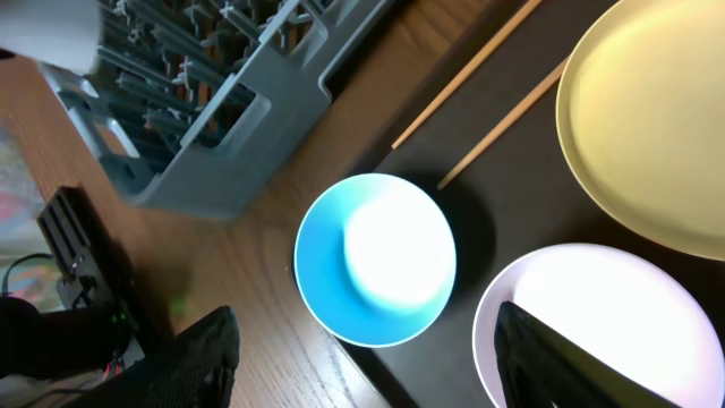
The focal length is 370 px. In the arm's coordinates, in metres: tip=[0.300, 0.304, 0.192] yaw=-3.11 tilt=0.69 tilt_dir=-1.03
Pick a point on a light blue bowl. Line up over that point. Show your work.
Light blue bowl: at (374, 247)
Where the gripper would land: (449, 294)
Offset right in the picture ~ -0.065 m
Offset up in the picture ~ 0.032 m
Picture right, in the arm's axes = (cos(yaw), sin(yaw)) = (cos(-3.11), sin(-3.11)) = (-1.000, -0.032)
Picture up, in the arm's axes = (-sin(yaw), cos(yaw)) = (0.032, -1.000)
Move = offset right * picture right + offset up * picture up = -0.065 * (-1.000, -0.032) + 0.032 * (0.032, -1.000) = (0.066, -0.030) m
Target = tip + move = (0.300, 0.304) + (0.066, -0.030) = (0.366, 0.274) m
Distance to move = sqrt(0.066**2 + (-0.030)**2) = 0.072 m
Already lined up (within 0.02 m)? 0.072 >= 0.02, so no
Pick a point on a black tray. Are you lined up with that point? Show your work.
Black tray: at (517, 205)
Where the gripper would land: (449, 294)
Offset right in the picture ~ 0.045 m
Offset up in the picture ~ 0.062 m
Picture right, in the arm's axes = (cos(yaw), sin(yaw)) = (cos(-3.11), sin(-3.11)) = (-1.000, -0.032)
Picture up, in the arm's axes = (-sin(yaw), cos(yaw)) = (0.032, -1.000)
Move = offset right * picture right + offset up * picture up = 0.045 * (-1.000, -0.032) + 0.062 * (0.032, -1.000) = (-0.043, -0.063) m
Target = tip + move = (0.300, 0.304) + (-0.043, -0.063) = (0.257, 0.241) m
Distance to move = sqrt((-0.043)**2 + (-0.063)**2) = 0.076 m
Lined up (within 0.02 m)? 0.076 >= 0.02, so no
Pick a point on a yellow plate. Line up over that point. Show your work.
Yellow plate: at (640, 101)
Where the gripper would land: (449, 294)
Offset right in the picture ~ 0.125 m
Offset up in the picture ~ 0.127 m
Picture right, in the arm's axes = (cos(yaw), sin(yaw)) = (cos(-3.11), sin(-3.11)) = (-1.000, -0.032)
Picture up, in the arm's axes = (-sin(yaw), cos(yaw)) = (0.032, -1.000)
Move = offset right * picture right + offset up * picture up = 0.125 * (-1.000, -0.032) + 0.127 * (0.032, -1.000) = (-0.121, -0.131) m
Target = tip + move = (0.300, 0.304) + (-0.121, -0.131) = (0.179, 0.173) m
Distance to move = sqrt((-0.121)**2 + (-0.131)**2) = 0.178 m
Already lined up (within 0.02 m)? 0.178 >= 0.02, so no
